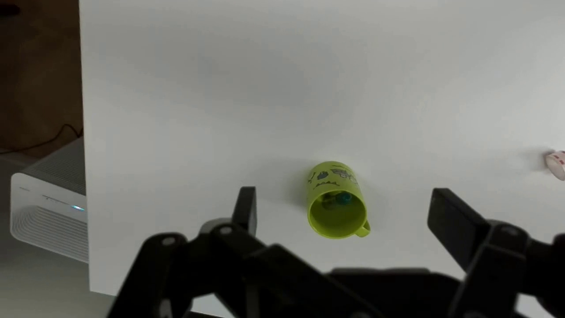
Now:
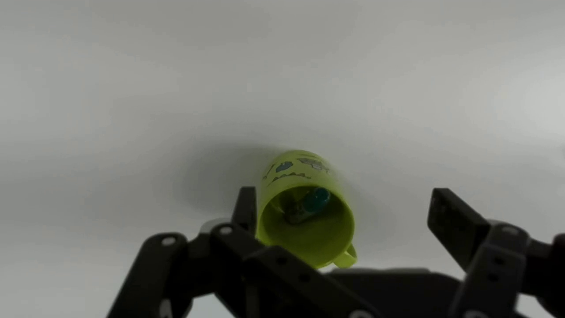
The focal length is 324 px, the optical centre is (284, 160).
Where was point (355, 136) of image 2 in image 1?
[368, 151]
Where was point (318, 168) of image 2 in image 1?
[344, 176]
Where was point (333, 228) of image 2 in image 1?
[354, 212]
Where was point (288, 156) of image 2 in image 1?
[324, 166]
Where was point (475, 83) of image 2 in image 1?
[450, 114]
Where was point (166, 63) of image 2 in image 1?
[244, 112]
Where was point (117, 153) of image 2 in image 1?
[214, 167]
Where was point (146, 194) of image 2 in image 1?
[231, 191]
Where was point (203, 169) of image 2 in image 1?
[268, 175]
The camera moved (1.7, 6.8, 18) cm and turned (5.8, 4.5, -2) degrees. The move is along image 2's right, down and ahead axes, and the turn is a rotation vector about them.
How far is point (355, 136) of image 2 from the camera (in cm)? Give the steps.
In image 1: (368, 151)
Lens distortion: small
Corrected for the turn = (368, 151) rotated by (-5.8, -4.5, 2) degrees = (341, 186)
Disparity in y = 186 - 136 = 50 px
Pixels from centre = 186 - 160 = 26 px
Depth = (focal length * move down - pixels from centre * move ahead) / disparity = (324 * 6.8 - 26 * 18) / 50 = (2203.2 - 468) / 50 = 1735.2 / 50 = 34.7 cm
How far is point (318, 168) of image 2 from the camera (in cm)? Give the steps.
In image 1: (344, 176)
Lens distortion: small
Corrected for the turn = (344, 176) rotated by (-5.8, -4.5, 2) degrees = (317, 210)
Disparity in y = 210 - 168 = 42 px
Pixels from centre = 210 - 160 = 50 px
Depth = (focal length * move down - pixels from centre * move ahead) / disparity = (324 * 6.8 - 50 * 18) / 42 = (2203.2 - 900) / 42 = 1303.2 / 42 = 31.0 cm
